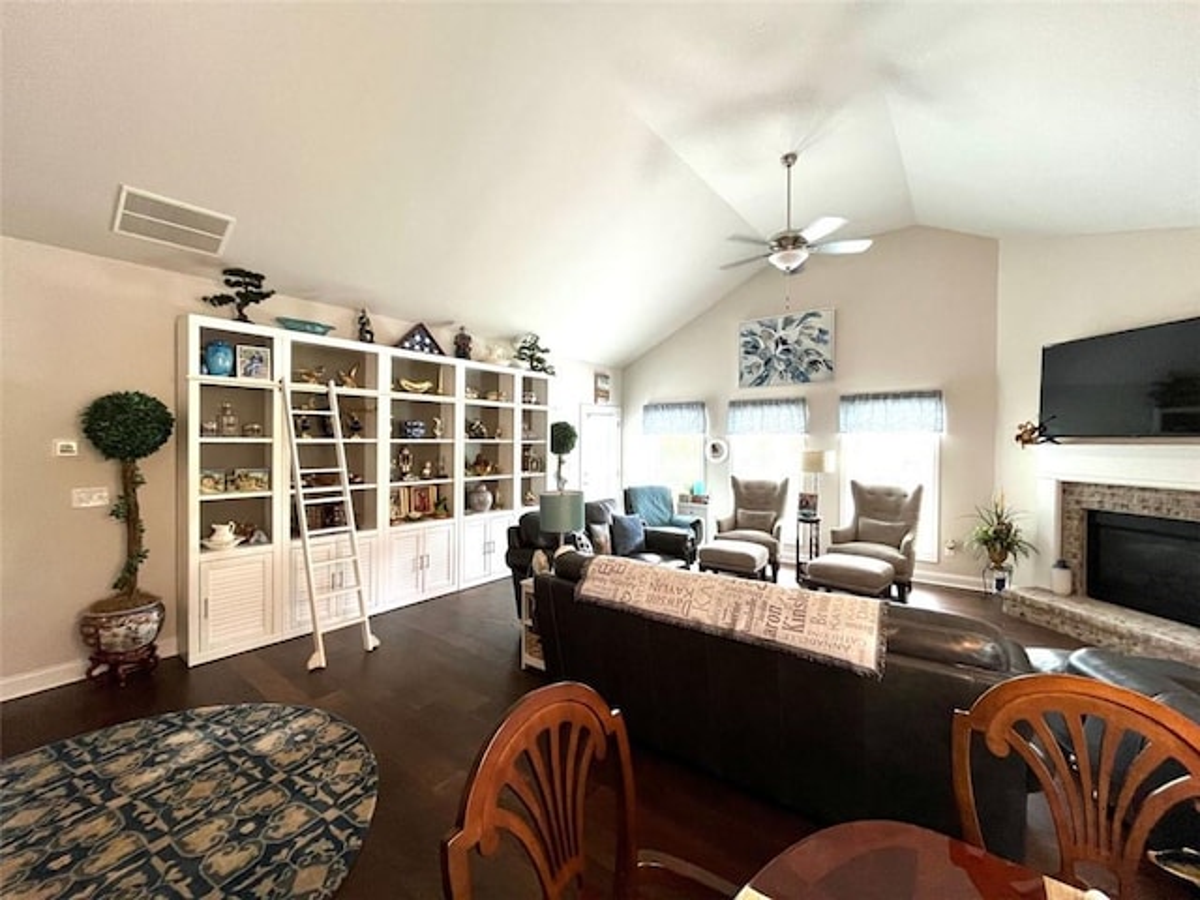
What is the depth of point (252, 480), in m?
3.653
